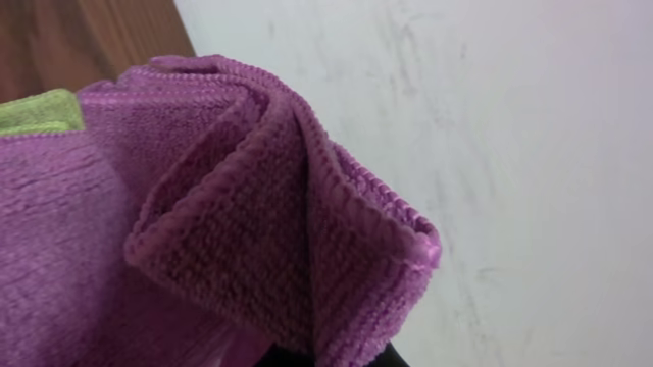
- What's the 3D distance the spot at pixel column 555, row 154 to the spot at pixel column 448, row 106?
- 79 millimeters
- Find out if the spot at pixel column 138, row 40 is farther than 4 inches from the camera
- yes
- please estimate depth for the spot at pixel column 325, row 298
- 70 millimeters
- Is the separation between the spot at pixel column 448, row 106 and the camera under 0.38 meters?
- yes
